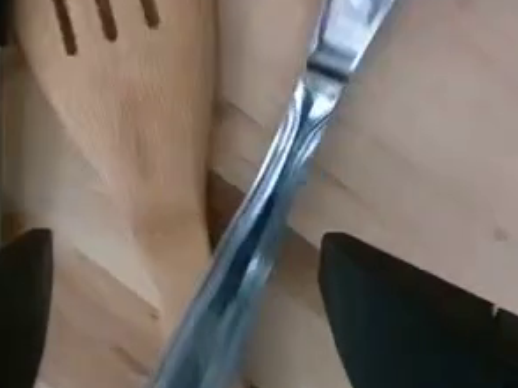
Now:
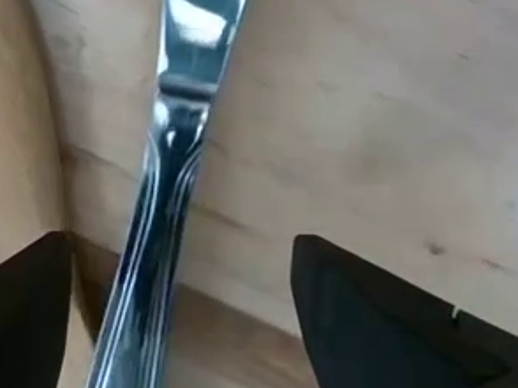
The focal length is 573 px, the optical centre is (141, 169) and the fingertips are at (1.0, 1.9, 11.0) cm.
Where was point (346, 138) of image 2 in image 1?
[444, 130]
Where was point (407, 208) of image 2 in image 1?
[482, 197]
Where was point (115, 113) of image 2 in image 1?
[263, 82]
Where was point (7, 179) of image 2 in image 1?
[173, 113]
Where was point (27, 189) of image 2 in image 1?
[187, 122]
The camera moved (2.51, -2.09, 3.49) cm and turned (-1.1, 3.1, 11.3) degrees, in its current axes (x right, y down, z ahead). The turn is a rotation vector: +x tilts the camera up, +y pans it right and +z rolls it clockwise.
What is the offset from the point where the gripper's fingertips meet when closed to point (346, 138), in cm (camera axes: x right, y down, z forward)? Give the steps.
In image 1: (444, 130)
Lens distortion: small
With the camera's turn undone = (444, 130) rotated by (1.1, -3.1, -11.3) degrees = (392, 66)
Shift in y = 66 - 138 = -72 px
Pixels from centre = 66 - 169 = -103 px
Depth = (focal length · move down - pixels from centre · move ahead) / shift = (573 · (-2.09) - (-103) · 3.49) / (-72) = (-1197.57 - (-359.47)) / (-72) = -838.1 / (-72) = 11.6 cm
Right of the camera = (x - centre x) · depth / focal length = (346 - 141) · 11.6 / 573 = 4.2 cm
Down from the camera = (y - centre y) · depth / focal length = (138 - 169) · 11.6 / 573 = -0.6 cm
From the fingertips = (right, down, depth) - fingertips = (4.2, -0.6, 11.6) - (1.0, 1.9, 11.0) = (3.2, -2.5, 0.6) cm
Would closing now pinch that exact spot? no
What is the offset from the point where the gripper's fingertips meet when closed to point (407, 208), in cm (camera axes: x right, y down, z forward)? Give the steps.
In image 1: (482, 197)
Lens distortion: small
With the camera's turn undone = (482, 197) rotated by (1.1, -3.1, -11.3) degrees = (439, 123)
Shift in y = 123 - 208 = -85 px
Pixels from centre = 123 - 169 = -46 px
Depth = (focal length · move down - pixels from centre · move ahead) / shift = (573 · (-2.09) - (-46) · 3.49) / (-85) = (-1197.57 - (-160.54)) / (-85) = -1037.03 / (-85) = 12.2 cm
Right of the camera = (x - centre x) · depth / focal length = (407 - 141) · 12.2 / 573 = 5.7 cm
Down from the camera = (y - centre y) · depth / focal length = (208 - 169) · 12.2 / 573 = 0.8 cm
From the fingertips = (right, down, depth) - fingertips = (5.7, 0.8, 12.2) - (1.0, 1.9, 11.0) = (4.7, -1.1, 1.2) cm
Would closing now pinch that exact spot? no
